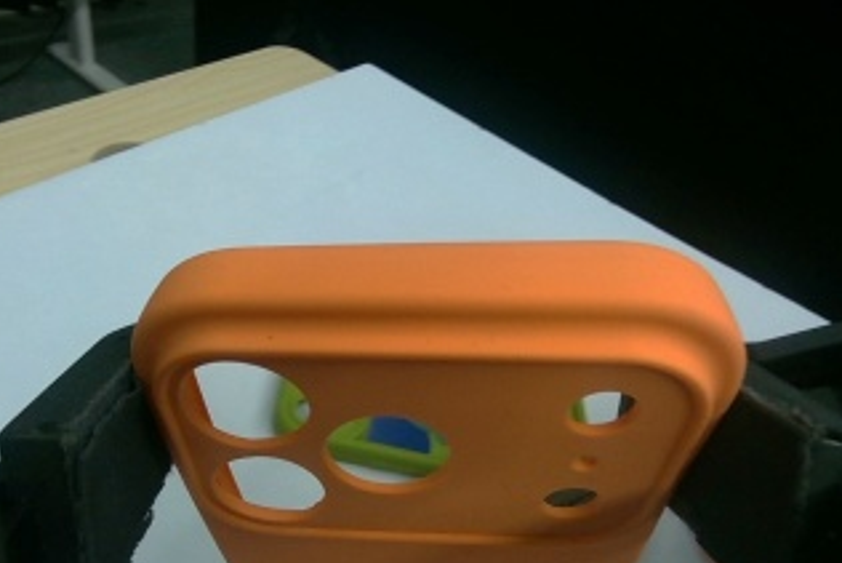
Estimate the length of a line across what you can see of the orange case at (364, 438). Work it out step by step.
Physical size ≈ 6.7 cm
Edge pixels: (169, 438), (702, 438)
Size in the image = 702 - 169 = 533 px
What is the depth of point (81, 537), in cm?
6.7
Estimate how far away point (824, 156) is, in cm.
67.1
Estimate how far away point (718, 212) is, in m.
0.78
